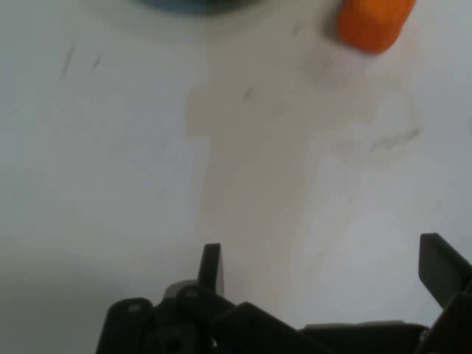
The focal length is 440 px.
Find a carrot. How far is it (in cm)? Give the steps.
Pixel: (369, 25)
Endpoints: (337, 26), (402, 26)
Size in the image = 402 - 337 = 65 px
Real size ~ 5.2 cm
Distance = focal length * real size / size in the image = 440 * 5.2 / 65 = 35.2 cm
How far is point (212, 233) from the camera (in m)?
0.362
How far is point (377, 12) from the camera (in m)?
0.357
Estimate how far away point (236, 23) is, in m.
0.397
